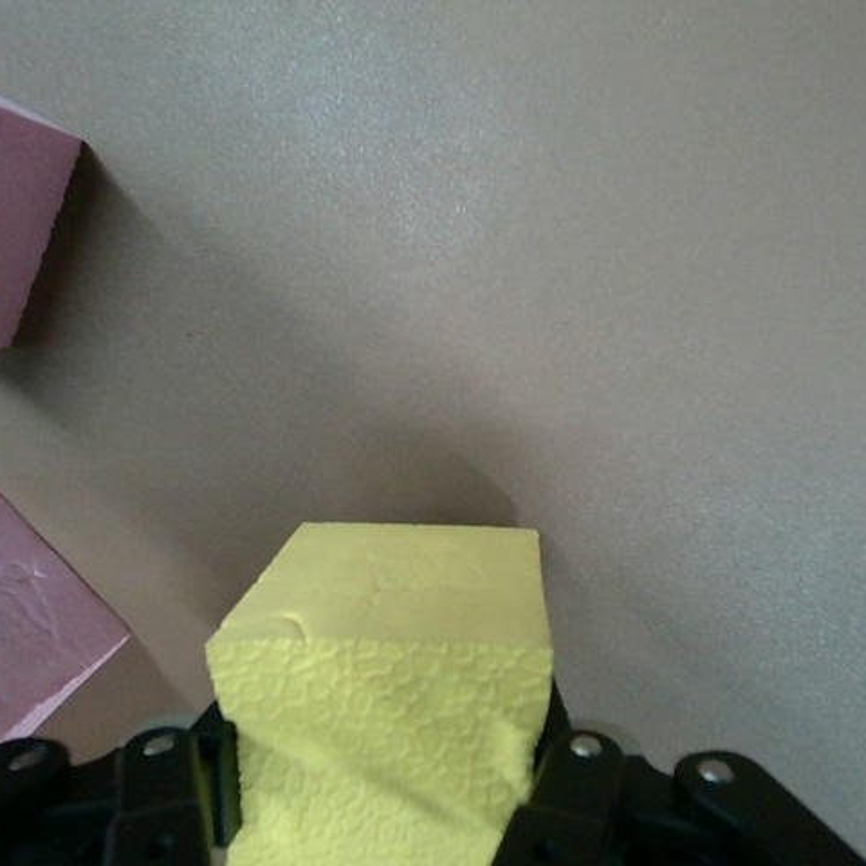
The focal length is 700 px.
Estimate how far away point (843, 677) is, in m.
0.183
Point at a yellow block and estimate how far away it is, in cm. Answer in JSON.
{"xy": [379, 666], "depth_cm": 11.7}
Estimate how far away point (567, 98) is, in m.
0.164
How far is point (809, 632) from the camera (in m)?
0.182
